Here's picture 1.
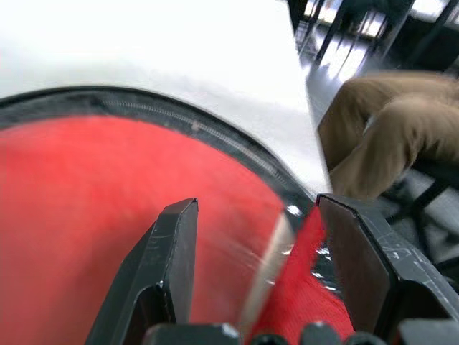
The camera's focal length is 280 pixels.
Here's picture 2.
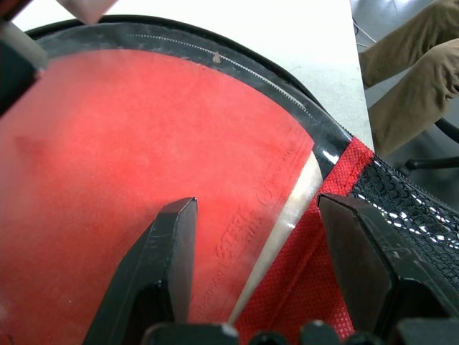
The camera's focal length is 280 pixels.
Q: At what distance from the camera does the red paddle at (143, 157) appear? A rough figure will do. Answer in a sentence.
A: The camera depth at the red paddle at (143, 157) is 122 mm.
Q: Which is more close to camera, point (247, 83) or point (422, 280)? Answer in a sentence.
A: In the comparison between point (247, 83) and point (422, 280), the closer to the camera is point (422, 280).
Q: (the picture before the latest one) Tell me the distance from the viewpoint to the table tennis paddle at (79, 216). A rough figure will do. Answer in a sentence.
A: Relative to the camera, the table tennis paddle at (79, 216) sits at a depth of 119 mm.
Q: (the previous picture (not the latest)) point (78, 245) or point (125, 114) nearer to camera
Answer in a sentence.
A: Of the two, point (78, 245) and point (125, 114), the one nearest the camera is point (78, 245).
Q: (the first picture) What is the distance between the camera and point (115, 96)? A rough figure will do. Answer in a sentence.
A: From the lens, point (115, 96) is about 185 mm away.
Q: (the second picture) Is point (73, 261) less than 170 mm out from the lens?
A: Yes
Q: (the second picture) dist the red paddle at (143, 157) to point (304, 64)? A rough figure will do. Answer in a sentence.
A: The 3D distance between the red paddle at (143, 157) and point (304, 64) comes to 124 mm.
